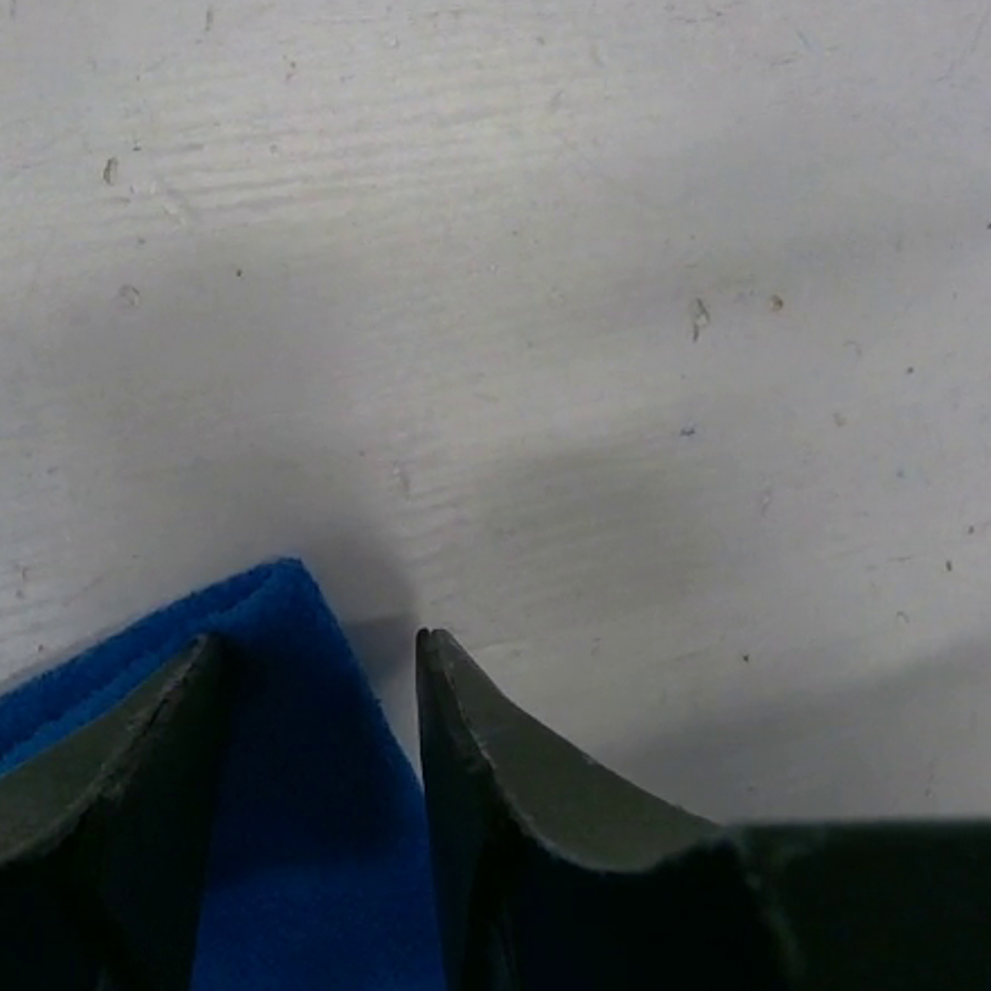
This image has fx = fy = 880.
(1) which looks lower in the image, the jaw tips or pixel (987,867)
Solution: pixel (987,867)
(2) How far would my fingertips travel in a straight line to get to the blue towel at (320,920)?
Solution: approximately 5.5 cm
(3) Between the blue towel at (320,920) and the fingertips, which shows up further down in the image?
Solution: the blue towel at (320,920)
